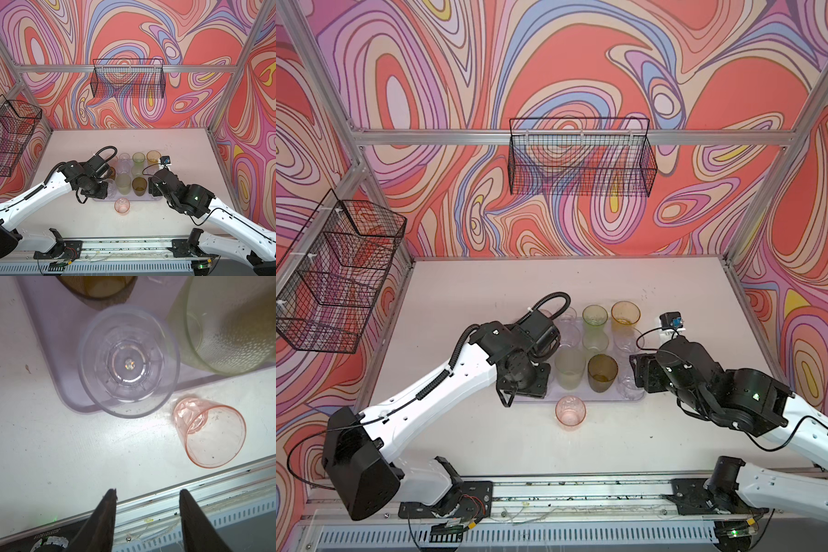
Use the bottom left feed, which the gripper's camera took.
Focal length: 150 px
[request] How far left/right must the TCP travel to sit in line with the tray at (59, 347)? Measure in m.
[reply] 0.107 m left
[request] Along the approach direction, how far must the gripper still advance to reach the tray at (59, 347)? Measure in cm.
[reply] About 14.6 cm
